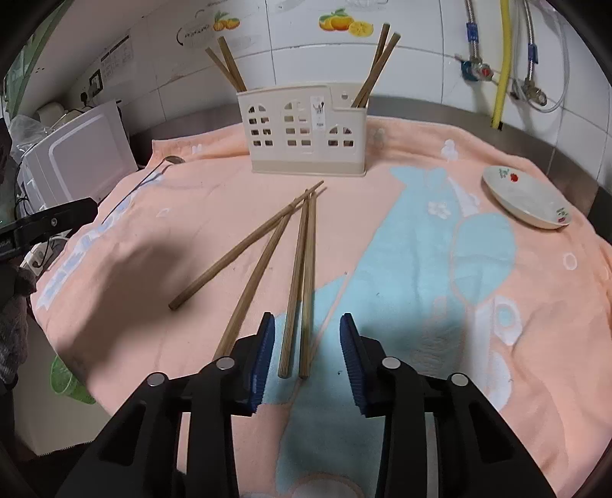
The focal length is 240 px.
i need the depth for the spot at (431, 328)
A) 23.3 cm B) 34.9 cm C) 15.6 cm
C
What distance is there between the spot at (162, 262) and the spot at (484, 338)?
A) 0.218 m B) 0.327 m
B
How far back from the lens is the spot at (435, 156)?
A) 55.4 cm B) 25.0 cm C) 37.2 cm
C
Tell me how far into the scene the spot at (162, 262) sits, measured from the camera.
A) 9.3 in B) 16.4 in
A
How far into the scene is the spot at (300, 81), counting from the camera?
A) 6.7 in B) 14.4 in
B
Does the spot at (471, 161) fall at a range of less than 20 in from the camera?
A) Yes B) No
A
